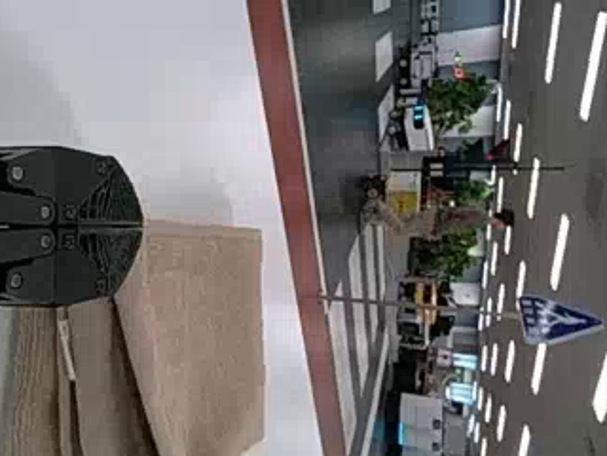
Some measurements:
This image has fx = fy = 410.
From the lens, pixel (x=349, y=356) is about 4.91 m away.
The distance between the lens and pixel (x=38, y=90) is 0.20 m.
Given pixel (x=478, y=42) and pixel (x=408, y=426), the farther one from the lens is pixel (x=478, y=42).
